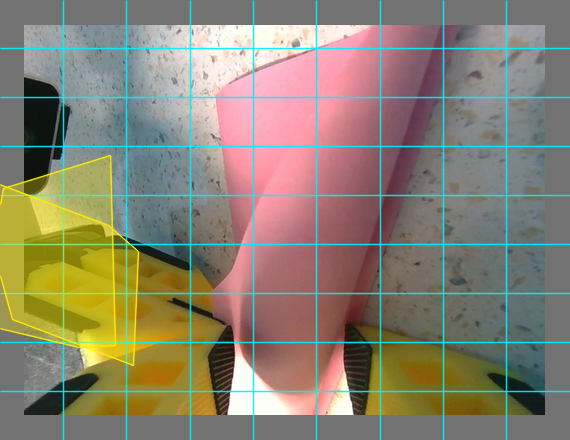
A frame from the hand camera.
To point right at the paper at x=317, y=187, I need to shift 0.7cm right and 4.4cm up.
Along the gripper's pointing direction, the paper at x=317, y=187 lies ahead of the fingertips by 0.9cm.
